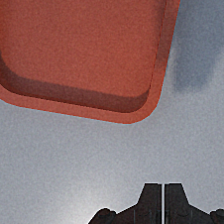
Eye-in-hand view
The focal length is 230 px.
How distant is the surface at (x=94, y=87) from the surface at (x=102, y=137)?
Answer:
3.5 cm.
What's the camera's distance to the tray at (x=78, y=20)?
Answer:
14.1 cm.
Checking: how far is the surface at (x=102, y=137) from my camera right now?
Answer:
16.3 cm.
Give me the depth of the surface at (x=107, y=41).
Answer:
14.3 cm.
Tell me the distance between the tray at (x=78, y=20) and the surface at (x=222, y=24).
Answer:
8.6 cm.
